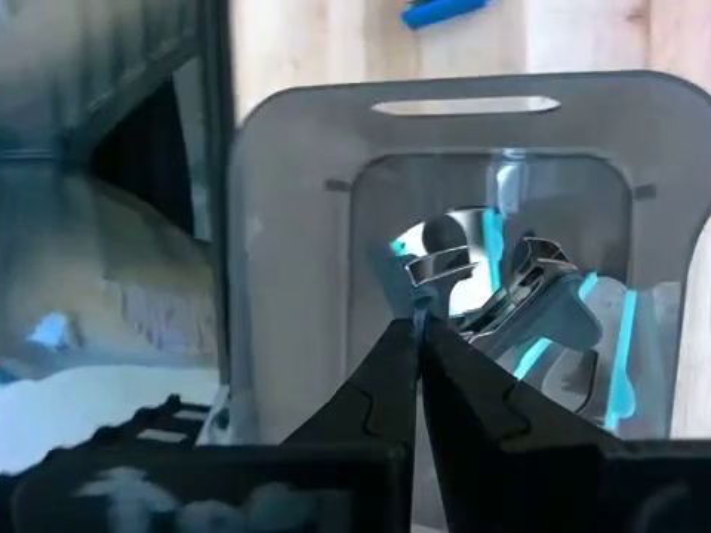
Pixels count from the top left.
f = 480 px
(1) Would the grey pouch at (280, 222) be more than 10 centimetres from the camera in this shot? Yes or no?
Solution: Yes
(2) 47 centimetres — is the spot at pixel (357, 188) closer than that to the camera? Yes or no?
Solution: Yes
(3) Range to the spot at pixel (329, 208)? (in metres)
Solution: About 0.229 metres
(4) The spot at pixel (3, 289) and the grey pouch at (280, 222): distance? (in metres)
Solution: About 0.449 metres
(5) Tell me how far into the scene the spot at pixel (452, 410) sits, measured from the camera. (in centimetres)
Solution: About 7.7 centimetres
